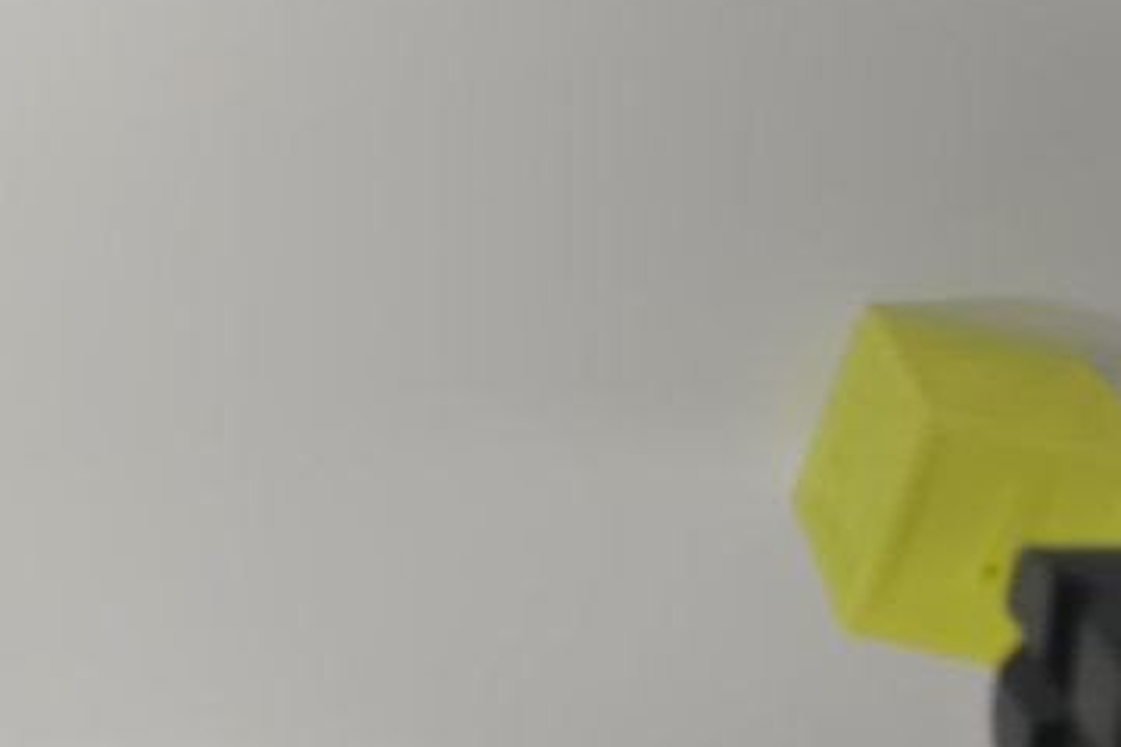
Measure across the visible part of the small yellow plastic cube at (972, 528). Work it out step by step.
Physical size ~ 7.3 cm
Edge pixels: (933, 647), (1034, 343)
Apparent size = sqrt((1034 - 933)**2 + (647 - 343)**2) = 320 px
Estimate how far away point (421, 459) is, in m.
0.380
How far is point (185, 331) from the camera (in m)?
0.372
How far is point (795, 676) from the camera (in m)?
0.397
